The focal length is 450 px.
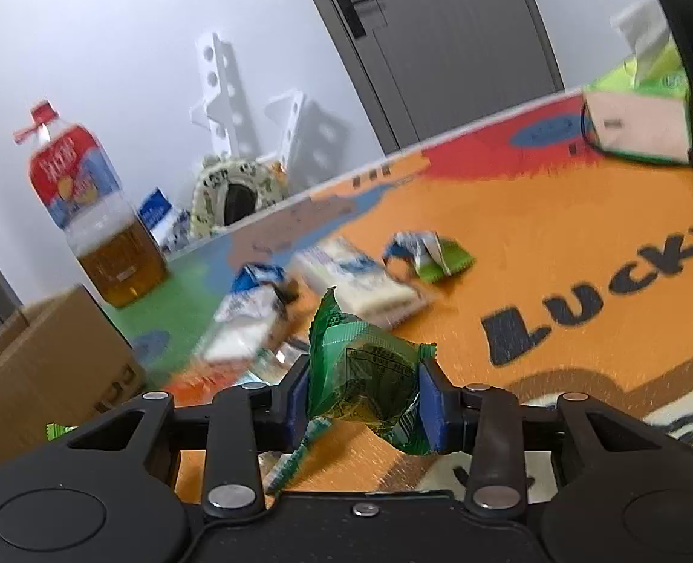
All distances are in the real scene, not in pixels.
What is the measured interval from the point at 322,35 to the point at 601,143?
166.7 cm

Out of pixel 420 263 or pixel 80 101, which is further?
pixel 80 101

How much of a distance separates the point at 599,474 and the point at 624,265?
0.197 metres

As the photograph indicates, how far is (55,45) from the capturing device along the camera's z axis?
168.6 cm

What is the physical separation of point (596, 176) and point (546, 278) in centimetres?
12.6

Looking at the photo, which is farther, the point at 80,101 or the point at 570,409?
the point at 80,101

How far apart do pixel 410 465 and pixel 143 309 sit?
0.434m

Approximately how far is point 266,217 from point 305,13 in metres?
1.465

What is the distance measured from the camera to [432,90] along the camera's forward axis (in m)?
1.775

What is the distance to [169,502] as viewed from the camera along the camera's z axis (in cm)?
5.5

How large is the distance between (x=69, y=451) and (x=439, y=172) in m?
0.438

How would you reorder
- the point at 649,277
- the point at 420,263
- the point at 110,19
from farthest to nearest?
the point at 110,19
the point at 420,263
the point at 649,277

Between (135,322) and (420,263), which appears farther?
(135,322)

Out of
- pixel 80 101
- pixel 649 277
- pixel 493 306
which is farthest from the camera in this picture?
pixel 80 101

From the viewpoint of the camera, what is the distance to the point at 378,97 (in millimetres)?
1807

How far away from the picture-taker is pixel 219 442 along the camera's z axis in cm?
7.5

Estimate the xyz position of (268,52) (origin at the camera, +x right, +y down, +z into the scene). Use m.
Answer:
(-0.338, -0.965, 1.727)

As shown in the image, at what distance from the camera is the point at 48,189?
1.567 ft

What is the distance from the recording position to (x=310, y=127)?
1890mm

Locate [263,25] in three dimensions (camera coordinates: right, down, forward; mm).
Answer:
(-359, -1072, 1666)

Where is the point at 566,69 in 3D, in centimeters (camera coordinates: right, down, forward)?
(90.8, -87.0, 156.4)

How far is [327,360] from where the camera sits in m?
0.132

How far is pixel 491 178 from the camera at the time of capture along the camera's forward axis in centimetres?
38.2
